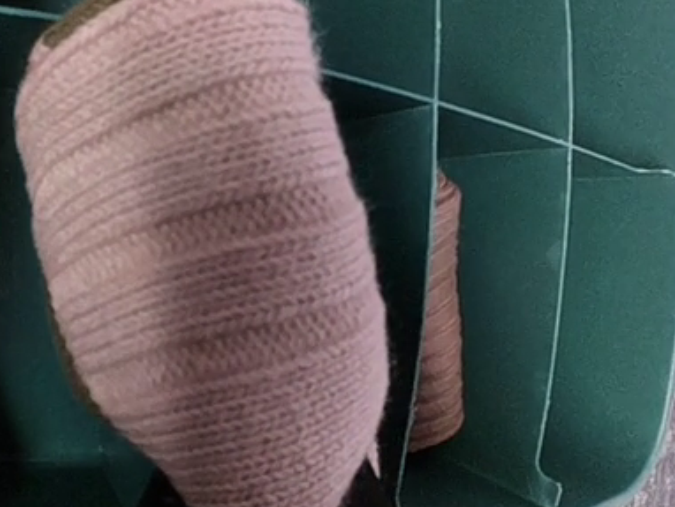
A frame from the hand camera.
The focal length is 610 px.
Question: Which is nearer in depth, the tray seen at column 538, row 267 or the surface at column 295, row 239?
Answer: the surface at column 295, row 239

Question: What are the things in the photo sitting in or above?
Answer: A container with dividers

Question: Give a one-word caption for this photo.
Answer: Knitwear

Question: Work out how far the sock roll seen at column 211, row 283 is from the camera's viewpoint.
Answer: 6.1 centimeters

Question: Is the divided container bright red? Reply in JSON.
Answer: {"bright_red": false, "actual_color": "dark green"}

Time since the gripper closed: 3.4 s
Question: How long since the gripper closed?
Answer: The gripper closed 3.4 s ago.

